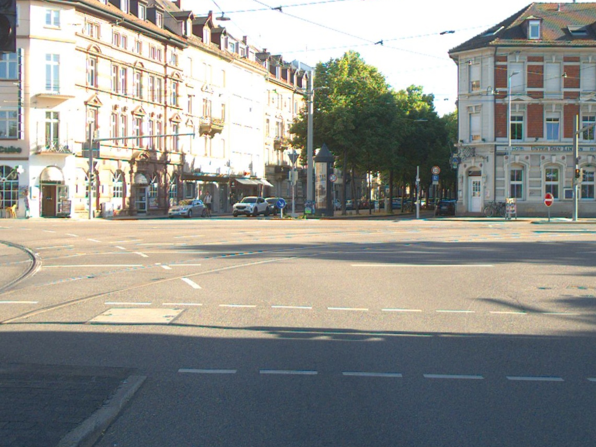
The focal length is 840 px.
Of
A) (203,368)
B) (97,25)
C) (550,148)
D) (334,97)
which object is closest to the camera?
(203,368)

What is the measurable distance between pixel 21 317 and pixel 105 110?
182 ft

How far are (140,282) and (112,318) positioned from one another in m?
3.92

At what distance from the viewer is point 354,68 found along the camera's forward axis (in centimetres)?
6925

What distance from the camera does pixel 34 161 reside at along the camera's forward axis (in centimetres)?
5743

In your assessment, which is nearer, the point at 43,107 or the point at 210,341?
the point at 210,341

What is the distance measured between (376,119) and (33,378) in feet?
208

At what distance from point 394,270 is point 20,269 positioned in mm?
6851

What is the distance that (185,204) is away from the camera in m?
66.4

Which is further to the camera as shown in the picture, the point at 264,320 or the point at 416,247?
the point at 416,247

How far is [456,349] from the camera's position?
8.16 metres

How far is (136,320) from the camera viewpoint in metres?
9.37

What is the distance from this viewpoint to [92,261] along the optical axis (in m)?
17.0

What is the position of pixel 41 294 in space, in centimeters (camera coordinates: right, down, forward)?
(-353, 92, 1173)

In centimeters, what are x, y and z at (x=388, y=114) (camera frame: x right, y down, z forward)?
(743, -861, 6909)

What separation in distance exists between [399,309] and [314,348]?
116 inches

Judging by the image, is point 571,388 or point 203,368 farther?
point 203,368

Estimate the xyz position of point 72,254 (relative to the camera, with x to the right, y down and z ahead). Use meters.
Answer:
(-5.08, 0.65, 19.19)

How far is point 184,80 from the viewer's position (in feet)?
250

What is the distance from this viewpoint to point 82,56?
60.1 m

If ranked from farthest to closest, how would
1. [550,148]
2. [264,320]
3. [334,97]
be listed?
[334,97] > [550,148] > [264,320]

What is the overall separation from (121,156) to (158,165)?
233 inches

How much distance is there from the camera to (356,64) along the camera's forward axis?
69198mm
